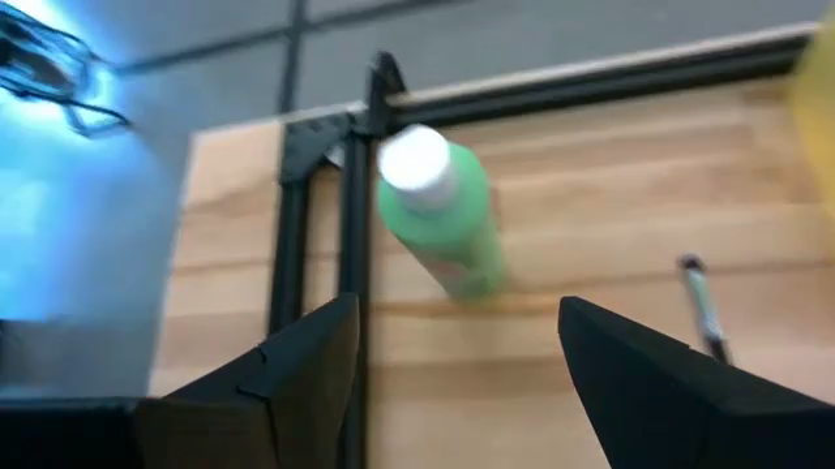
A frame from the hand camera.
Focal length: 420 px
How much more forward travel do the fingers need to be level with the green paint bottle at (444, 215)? 70 mm.
